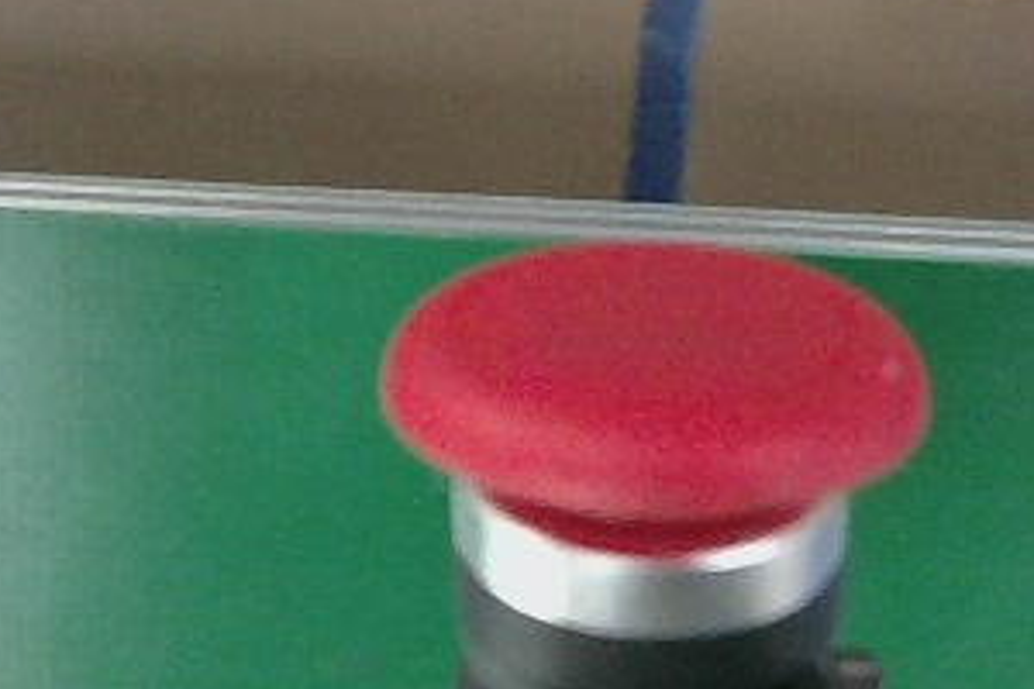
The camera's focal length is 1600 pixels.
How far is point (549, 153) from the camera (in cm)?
28.0
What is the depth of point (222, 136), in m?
0.28
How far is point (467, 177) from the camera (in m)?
0.28
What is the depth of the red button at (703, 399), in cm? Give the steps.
Physical span ≈ 4.6 cm
Opposite edges: (384, 399), (925, 399)
Apparent span = 925 - 384 = 541 px
Distance from the camera = focal length * physical span / apparent span = 1600 * 4.6 / 541 = 13.6 cm
